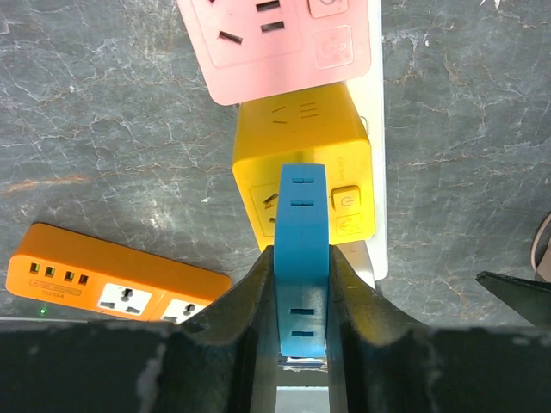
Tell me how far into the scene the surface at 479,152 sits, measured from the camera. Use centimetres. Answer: The camera is 26.0 cm from the surface at 479,152.
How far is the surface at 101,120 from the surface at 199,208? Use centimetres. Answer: I get 8.8 cm.
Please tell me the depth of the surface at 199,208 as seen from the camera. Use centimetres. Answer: I'd estimate 28.3 cm.
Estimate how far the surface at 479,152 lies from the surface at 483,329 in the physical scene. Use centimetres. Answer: Close to 26.7 cm.
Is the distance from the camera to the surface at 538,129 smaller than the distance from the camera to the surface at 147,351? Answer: No.
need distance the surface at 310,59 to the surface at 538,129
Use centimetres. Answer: It comes to 21.5 cm.
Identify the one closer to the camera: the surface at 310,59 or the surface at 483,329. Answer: That would be the surface at 483,329.
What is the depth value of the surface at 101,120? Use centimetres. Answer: Looks like 23.5 cm.
